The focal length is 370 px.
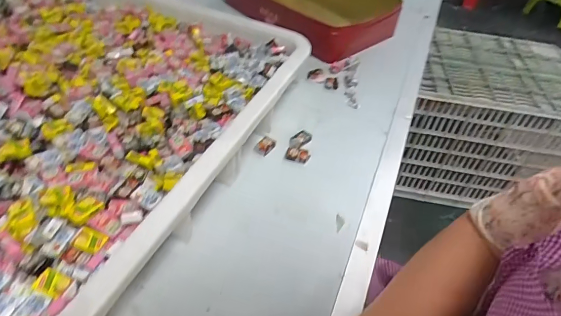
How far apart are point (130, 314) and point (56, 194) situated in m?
0.13

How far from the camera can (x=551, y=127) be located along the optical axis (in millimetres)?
1068

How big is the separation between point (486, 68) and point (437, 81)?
0.25m

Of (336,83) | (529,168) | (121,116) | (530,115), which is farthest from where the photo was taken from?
(529,168)

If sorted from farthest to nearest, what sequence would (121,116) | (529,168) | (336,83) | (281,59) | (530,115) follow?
(529,168) → (530,115) → (336,83) → (281,59) → (121,116)

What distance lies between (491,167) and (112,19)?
1165 millimetres

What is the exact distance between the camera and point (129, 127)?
0.40 m

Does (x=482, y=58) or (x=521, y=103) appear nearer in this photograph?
(x=521, y=103)

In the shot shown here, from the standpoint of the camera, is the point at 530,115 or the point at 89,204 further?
the point at 530,115

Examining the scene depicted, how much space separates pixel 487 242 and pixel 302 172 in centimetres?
21.7

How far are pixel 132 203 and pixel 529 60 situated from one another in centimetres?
143.2

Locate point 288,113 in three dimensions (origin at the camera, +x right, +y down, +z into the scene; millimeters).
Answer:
(10, -61, 503)

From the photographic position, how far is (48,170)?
343 millimetres

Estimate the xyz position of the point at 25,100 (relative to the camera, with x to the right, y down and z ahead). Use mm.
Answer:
(-259, -58, 374)

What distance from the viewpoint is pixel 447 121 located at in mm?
1115

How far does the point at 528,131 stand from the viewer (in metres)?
1.09

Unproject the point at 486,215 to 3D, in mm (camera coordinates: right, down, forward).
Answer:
(170, 48, 304)

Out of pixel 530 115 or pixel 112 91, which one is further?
pixel 530 115

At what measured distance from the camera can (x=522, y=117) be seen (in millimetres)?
1060

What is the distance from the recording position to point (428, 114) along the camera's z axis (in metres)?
1.10

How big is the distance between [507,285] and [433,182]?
112.7 centimetres

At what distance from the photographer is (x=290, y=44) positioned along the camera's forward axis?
52.0 centimetres

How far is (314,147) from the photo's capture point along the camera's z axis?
47.2 cm
